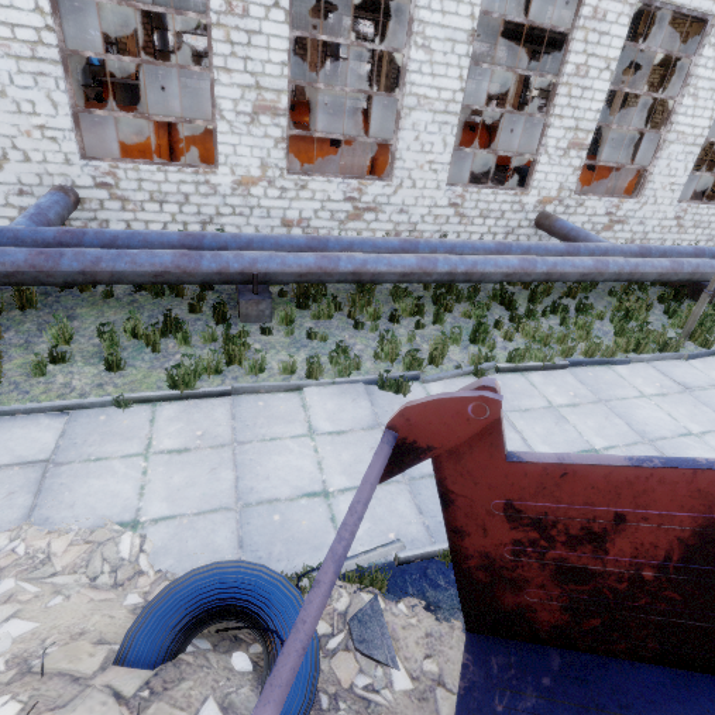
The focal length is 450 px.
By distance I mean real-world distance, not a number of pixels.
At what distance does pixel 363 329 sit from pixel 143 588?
5.63 meters

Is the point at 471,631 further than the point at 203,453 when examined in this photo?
No

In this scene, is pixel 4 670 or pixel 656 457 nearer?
pixel 656 457

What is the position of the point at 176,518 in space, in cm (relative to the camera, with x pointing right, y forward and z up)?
(-189, 496, -169)

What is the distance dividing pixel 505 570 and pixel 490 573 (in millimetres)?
94

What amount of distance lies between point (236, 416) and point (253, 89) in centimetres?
798

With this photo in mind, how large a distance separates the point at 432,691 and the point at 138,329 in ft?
21.5

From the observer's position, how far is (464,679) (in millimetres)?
2573

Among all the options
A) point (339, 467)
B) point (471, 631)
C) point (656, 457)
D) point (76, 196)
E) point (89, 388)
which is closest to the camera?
point (656, 457)

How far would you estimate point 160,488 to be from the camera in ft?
17.3

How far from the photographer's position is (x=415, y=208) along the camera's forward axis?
1279 cm

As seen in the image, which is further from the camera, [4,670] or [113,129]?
[113,129]

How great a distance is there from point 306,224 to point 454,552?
11040 millimetres

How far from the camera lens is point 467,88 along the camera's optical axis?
46.6 metres

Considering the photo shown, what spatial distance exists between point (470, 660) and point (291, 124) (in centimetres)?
1492

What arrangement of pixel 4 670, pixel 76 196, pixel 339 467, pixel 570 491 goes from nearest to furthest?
pixel 570 491, pixel 4 670, pixel 339 467, pixel 76 196

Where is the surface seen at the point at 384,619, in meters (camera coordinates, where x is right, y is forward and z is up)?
(0.26, 4.17, -2.38)

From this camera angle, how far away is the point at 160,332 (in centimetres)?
776

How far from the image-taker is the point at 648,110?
2905 centimetres

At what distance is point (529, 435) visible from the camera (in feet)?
21.6

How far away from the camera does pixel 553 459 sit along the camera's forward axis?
200 cm

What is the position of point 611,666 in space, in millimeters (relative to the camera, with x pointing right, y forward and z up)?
(1393, 2432, -1680)

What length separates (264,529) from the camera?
4.93 metres
